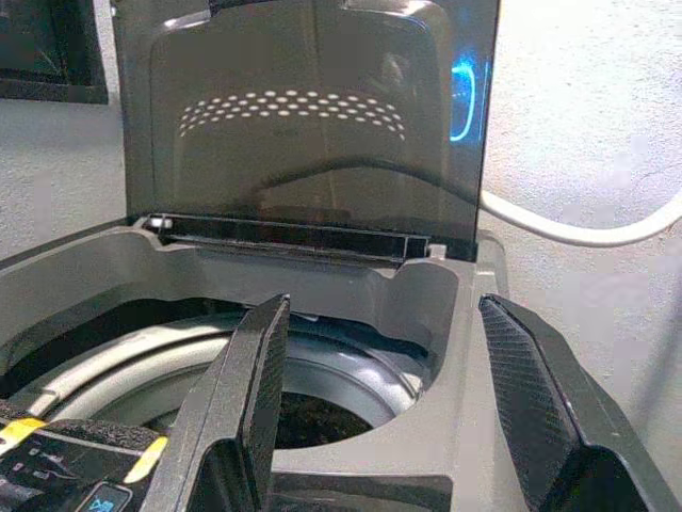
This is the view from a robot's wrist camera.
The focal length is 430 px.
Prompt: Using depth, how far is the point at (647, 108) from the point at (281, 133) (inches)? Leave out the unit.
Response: 17.1

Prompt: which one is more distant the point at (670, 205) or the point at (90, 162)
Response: point at (90, 162)

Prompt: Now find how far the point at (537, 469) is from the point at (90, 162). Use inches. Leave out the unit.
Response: 29.3

